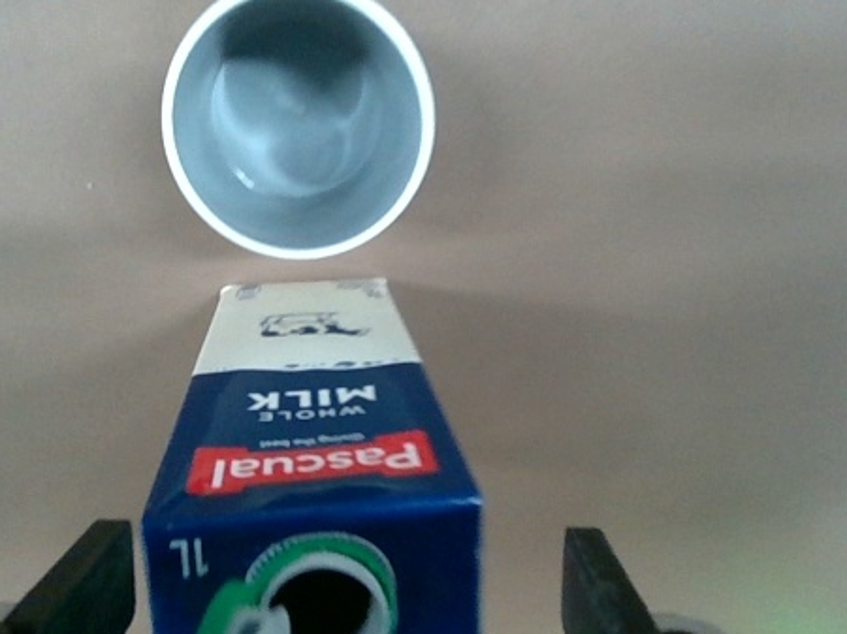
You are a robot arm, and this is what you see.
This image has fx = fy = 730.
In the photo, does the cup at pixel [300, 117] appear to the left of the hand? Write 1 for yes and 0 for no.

1

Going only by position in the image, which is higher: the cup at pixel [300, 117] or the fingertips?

The cup at pixel [300, 117] is higher in the image.

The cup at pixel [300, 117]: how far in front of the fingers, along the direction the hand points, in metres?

0.158 metres or so.

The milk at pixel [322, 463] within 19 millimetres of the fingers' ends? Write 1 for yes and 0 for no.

0

